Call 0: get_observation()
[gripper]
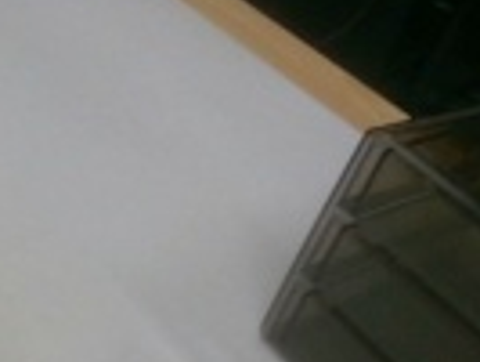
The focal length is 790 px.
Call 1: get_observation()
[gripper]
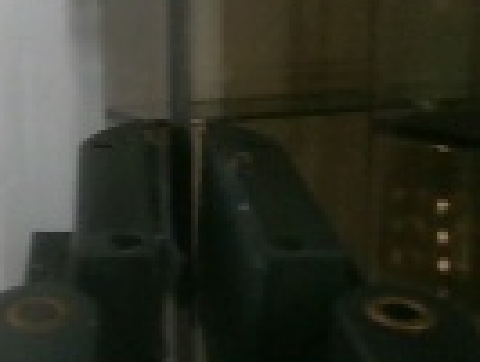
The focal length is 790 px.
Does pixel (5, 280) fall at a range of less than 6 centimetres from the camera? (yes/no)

no

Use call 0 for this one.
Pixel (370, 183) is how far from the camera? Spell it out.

twenty-eight centimetres

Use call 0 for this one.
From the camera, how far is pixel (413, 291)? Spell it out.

twenty-seven centimetres

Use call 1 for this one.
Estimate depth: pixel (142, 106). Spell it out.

eleven centimetres

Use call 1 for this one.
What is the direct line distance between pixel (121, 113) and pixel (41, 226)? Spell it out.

two centimetres

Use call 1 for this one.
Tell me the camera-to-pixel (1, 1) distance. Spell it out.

eleven centimetres

